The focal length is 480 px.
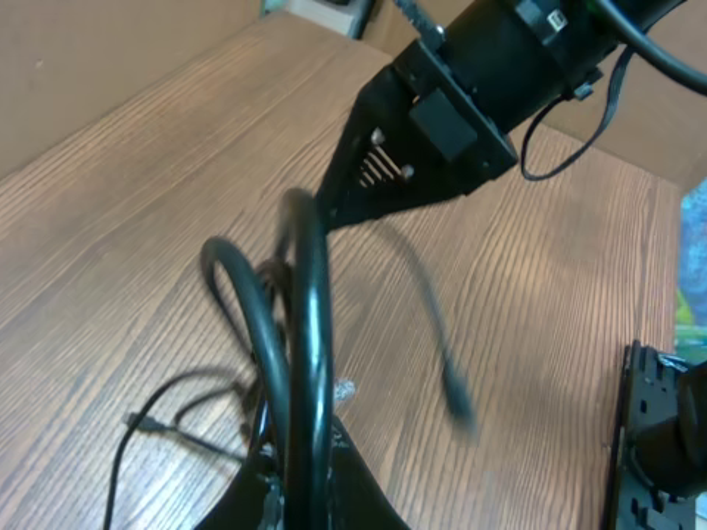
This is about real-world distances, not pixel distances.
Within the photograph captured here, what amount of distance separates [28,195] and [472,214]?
0.568 meters

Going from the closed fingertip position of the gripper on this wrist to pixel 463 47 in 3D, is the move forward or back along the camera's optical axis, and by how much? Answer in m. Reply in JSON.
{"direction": "forward", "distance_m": 0.115}

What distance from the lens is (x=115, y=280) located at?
49.3cm

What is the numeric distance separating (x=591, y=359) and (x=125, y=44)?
0.710 metres

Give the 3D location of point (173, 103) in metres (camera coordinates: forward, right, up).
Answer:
(0.683, -0.266, 0.238)

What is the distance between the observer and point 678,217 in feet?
2.590

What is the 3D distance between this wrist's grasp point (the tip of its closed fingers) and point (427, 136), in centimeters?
15.4

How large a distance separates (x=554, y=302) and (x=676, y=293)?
7.72 inches

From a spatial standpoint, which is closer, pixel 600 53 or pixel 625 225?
pixel 600 53

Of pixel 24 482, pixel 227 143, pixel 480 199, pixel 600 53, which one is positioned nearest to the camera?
pixel 600 53

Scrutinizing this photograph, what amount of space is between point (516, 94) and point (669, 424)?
375 mm

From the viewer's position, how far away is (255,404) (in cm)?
44.9

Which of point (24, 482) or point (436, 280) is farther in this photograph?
point (436, 280)

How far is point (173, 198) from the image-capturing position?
57.8cm

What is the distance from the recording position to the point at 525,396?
526mm

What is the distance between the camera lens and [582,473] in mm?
490

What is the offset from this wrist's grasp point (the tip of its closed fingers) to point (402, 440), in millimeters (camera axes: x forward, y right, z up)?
(371, 55, -136)

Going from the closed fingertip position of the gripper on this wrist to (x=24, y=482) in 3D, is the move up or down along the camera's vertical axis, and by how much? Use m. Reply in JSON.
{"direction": "down", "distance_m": 0.143}

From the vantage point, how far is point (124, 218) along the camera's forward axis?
0.542 metres

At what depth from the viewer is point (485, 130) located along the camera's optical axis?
199 millimetres

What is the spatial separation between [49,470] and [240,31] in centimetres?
75.6

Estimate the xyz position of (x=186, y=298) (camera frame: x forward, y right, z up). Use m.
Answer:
(0.500, -0.180, -0.036)

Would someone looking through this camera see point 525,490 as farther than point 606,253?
No

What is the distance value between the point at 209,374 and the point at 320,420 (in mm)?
413

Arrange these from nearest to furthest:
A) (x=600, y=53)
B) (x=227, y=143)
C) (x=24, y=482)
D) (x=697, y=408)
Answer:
1. (x=600, y=53)
2. (x=24, y=482)
3. (x=697, y=408)
4. (x=227, y=143)

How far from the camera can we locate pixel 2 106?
0.495m

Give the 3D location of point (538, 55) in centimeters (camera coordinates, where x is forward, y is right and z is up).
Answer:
(20.2, 7.5, 8.6)
